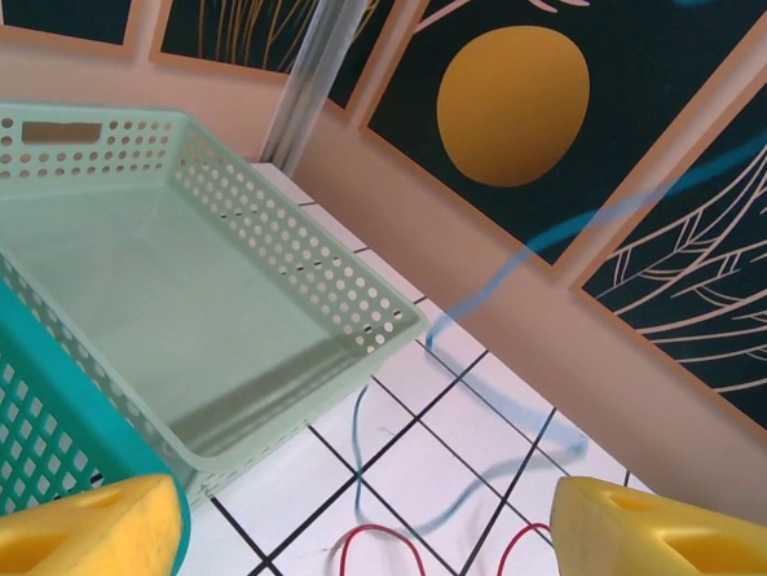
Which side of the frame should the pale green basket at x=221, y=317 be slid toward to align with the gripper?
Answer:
right
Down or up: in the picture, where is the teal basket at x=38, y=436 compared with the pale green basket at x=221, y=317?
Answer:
down
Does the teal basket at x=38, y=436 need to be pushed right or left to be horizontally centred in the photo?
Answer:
right
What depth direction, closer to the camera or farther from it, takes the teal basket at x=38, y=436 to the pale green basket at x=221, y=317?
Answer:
farther
